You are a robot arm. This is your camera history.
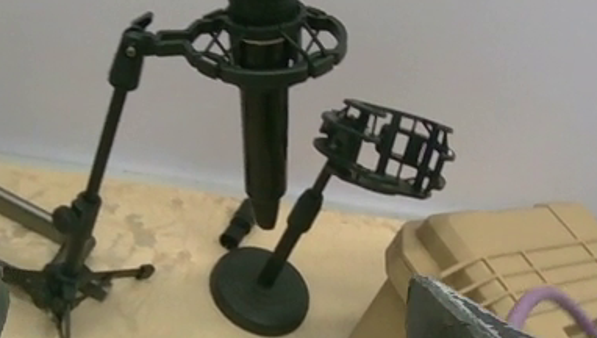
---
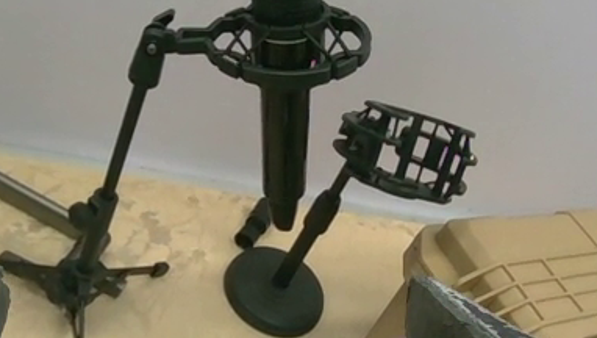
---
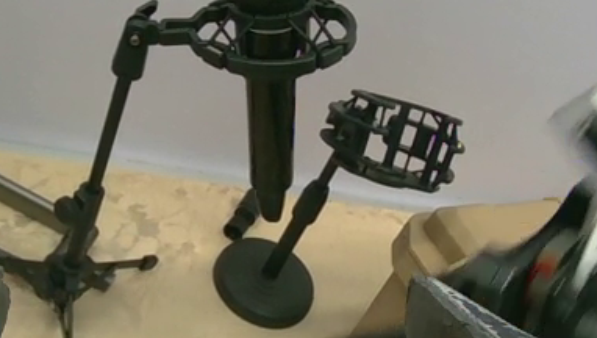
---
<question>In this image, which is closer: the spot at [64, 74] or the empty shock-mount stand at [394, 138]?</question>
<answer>The empty shock-mount stand at [394, 138].</answer>
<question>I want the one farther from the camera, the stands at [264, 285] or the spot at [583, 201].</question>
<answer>The stands at [264, 285].</answer>
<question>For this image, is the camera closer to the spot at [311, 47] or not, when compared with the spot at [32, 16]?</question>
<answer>Yes.</answer>
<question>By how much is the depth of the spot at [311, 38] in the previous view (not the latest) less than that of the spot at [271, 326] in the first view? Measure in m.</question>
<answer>0.268 meters.</answer>
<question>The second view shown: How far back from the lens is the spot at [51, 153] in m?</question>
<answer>0.734 meters.</answer>
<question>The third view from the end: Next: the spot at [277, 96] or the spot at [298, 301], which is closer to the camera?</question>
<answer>The spot at [277, 96].</answer>
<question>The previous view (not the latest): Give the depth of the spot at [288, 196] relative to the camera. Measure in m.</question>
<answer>0.487 meters.</answer>
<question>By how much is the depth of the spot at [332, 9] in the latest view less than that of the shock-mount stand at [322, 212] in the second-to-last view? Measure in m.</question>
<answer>0.192 meters.</answer>
